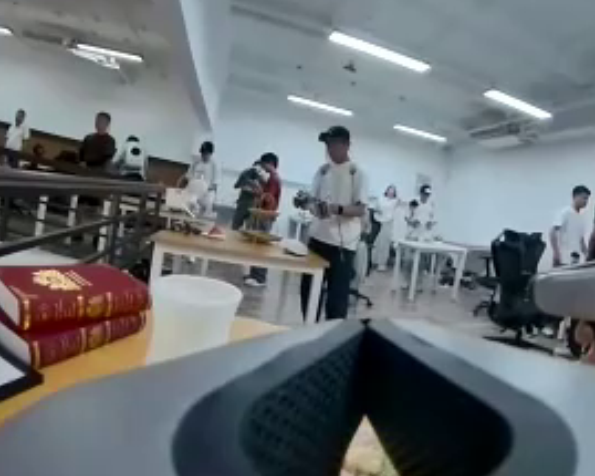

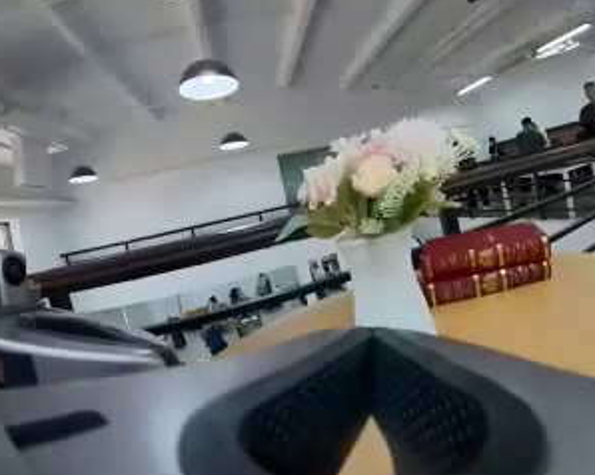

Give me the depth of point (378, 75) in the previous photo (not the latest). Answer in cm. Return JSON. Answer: {"answer_cm": 456}
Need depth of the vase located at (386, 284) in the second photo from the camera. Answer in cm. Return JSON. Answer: {"answer_cm": 26}
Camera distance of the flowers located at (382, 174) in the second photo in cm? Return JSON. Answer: {"answer_cm": 21}
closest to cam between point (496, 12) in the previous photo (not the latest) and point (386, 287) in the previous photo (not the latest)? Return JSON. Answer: {"answer": "point (496, 12) in the previous photo (not the latest)"}
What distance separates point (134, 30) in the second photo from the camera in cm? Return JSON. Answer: {"answer_cm": 296}
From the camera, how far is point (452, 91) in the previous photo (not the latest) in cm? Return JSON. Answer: {"answer_cm": 458}
